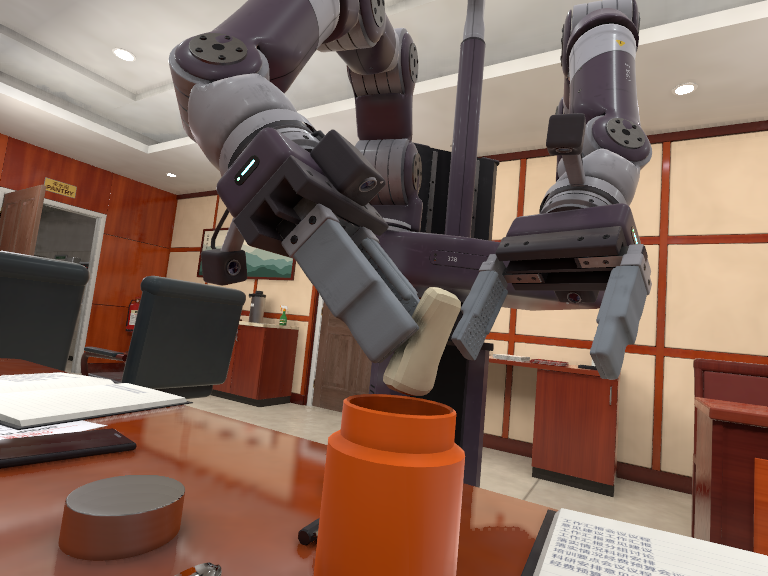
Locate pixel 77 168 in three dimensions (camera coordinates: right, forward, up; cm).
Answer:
(-378.5, 523.7, 147.6)

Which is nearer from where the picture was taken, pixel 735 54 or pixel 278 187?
pixel 278 187

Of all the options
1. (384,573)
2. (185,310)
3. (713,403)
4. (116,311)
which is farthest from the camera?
(116,311)

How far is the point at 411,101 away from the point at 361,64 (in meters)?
0.113

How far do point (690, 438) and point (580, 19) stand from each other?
334.9cm

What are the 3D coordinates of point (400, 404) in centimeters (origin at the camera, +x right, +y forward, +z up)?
(1.0, 25.2, -6.9)

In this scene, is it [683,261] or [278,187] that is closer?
[278,187]

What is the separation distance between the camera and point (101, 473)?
14.98 inches

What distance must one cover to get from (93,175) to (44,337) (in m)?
4.563

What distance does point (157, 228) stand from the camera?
613.7 cm

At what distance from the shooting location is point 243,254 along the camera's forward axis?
31.2 cm

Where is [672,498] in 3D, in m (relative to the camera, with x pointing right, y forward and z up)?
(1.891, 2.780, -1.380)

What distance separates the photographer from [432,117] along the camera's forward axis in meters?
3.369

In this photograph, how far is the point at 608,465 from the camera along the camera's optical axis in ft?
8.777

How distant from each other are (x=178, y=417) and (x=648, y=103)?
11.259 feet

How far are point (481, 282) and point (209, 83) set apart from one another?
247mm

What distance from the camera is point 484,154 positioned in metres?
3.950

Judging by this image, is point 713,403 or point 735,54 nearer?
point 713,403

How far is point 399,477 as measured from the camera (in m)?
0.188

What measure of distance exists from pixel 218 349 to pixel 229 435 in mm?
2168

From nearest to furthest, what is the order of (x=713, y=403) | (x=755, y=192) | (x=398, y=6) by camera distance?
(x=713, y=403) → (x=398, y=6) → (x=755, y=192)

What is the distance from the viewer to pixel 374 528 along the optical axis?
0.611ft

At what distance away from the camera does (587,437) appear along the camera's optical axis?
2754mm
